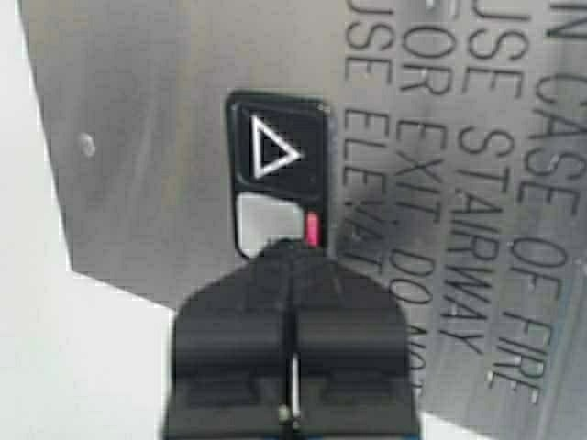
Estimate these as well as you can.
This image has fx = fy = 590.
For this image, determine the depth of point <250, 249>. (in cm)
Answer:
approximately 20.2 centimetres
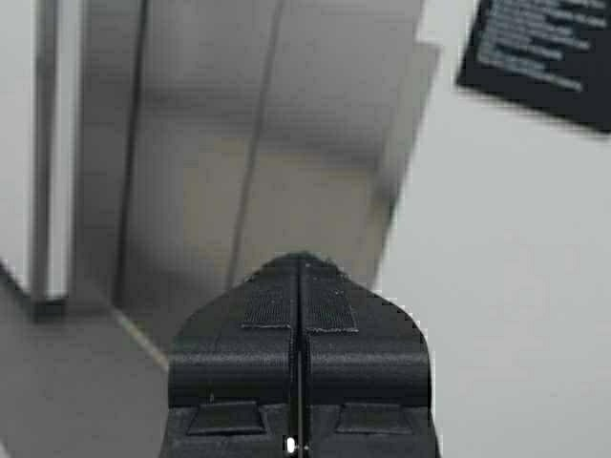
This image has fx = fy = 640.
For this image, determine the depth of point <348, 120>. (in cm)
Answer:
approximately 113.5 centimetres
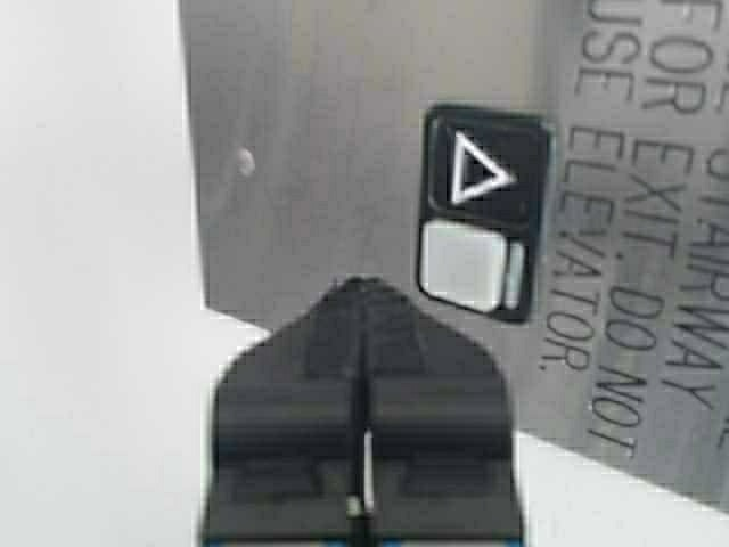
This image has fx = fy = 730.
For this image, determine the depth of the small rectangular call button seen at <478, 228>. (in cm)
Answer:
approximately 20.4 centimetres
